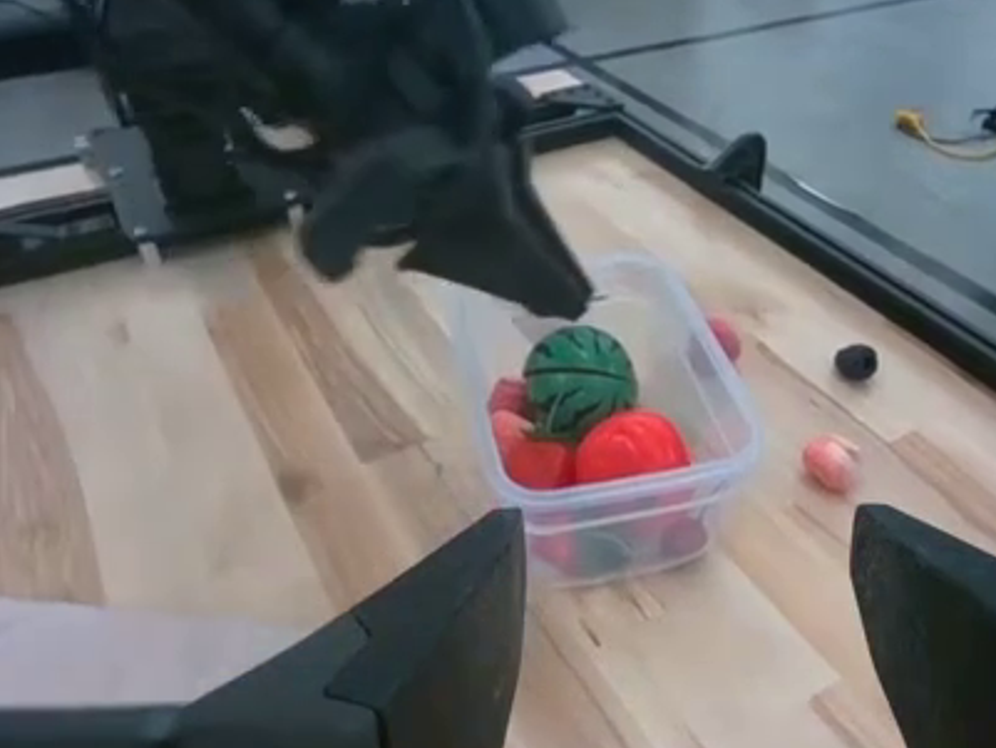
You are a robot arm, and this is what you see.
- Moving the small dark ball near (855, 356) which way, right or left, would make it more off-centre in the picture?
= right
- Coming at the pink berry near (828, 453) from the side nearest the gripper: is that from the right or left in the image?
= left
